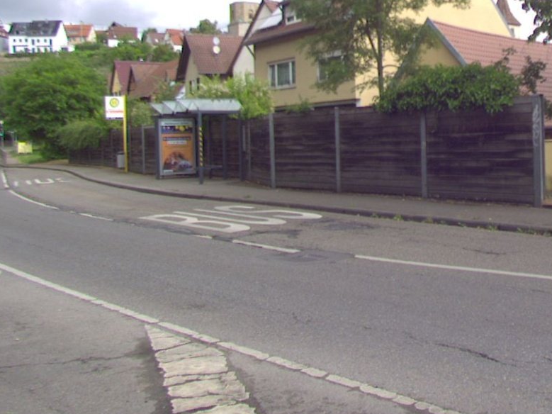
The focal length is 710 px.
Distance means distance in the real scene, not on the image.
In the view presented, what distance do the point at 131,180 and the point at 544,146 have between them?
19.9 metres

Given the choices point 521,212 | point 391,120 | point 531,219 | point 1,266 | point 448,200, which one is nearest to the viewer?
point 1,266

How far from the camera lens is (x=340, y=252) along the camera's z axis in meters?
10.1

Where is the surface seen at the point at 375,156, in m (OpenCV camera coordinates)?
(2.31, -1.14, 16.42)

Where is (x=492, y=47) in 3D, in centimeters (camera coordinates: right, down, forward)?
(949, -685, 2991)

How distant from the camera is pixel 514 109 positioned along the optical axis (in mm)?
12859

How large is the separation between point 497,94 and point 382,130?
3.60m

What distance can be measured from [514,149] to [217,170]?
13834mm

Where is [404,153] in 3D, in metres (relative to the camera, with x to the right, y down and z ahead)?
(2.86, -1.14, 15.60)

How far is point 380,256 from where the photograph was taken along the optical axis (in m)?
9.68

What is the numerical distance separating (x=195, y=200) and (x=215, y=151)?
7.55 m

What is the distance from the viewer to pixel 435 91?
14.2 metres

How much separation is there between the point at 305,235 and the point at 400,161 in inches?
181

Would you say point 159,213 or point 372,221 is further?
point 159,213

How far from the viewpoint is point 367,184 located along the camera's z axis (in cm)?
1672

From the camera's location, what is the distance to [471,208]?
13.3m

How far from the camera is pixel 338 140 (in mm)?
17488

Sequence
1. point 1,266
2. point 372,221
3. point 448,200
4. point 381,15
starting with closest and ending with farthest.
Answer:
1. point 1,266
2. point 372,221
3. point 448,200
4. point 381,15

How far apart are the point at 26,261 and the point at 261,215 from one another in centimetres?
575

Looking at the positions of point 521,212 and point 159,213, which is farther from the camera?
point 159,213

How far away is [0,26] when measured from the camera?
3813 cm

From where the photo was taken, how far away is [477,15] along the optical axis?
3730 cm

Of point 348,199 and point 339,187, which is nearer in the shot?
point 348,199
